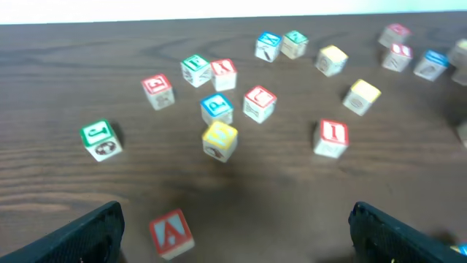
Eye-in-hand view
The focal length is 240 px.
The cube at (103,146) sits 22.2 centimeters from the gripper's fingertips.
The block at (172,237) sits 13.3 centimeters from the gripper's fingertips.
